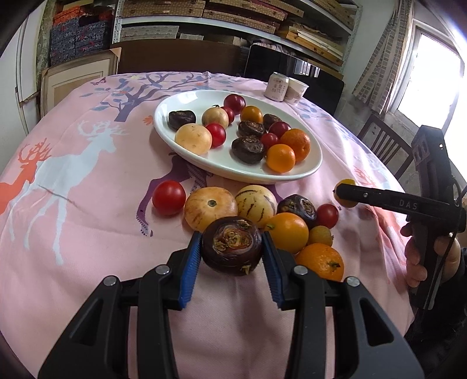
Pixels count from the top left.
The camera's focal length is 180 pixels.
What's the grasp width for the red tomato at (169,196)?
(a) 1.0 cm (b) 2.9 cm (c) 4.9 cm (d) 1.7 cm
b
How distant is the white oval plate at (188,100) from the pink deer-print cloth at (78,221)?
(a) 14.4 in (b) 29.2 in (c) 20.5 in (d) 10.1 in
d
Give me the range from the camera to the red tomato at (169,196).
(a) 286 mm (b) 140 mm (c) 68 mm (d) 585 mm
b
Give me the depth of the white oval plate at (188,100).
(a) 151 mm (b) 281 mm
b
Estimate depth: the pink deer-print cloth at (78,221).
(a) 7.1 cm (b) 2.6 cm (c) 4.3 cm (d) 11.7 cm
d
